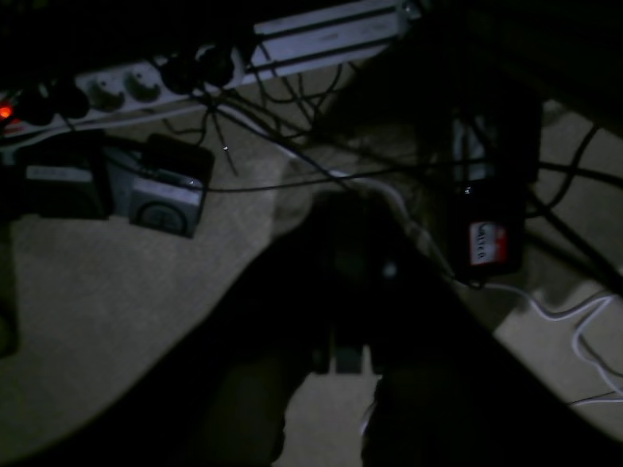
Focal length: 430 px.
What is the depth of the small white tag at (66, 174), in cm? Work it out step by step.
True span ≈ 8.7 cm
Edges: (25, 172), (92, 176)
Span in the image = √((92 - 25)² + (176 - 172)²) = 67 px
Depth = focal length × true span / span in the image = 430 × 8.7 / 67 = 55.8 cm
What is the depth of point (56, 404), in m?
0.916
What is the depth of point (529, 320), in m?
0.863
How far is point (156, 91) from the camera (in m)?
0.477
